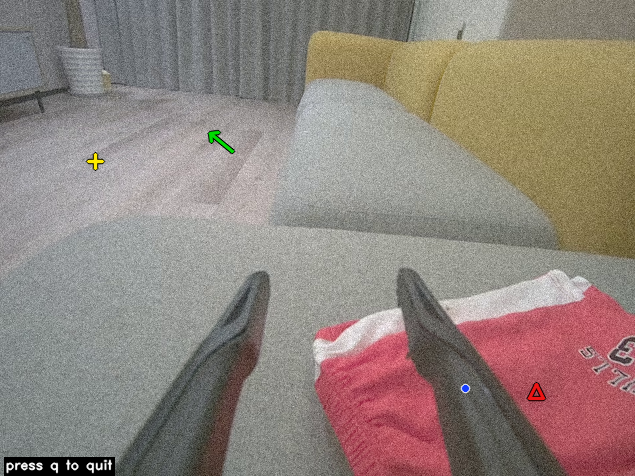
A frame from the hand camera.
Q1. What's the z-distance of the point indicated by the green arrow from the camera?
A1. Roughly 216.8 cm.

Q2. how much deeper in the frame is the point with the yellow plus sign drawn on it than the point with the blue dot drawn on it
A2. I'd say 147.7 cm.

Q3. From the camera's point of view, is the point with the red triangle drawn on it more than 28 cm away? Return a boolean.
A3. False

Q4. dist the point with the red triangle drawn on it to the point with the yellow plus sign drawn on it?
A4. About 184.4 cm.

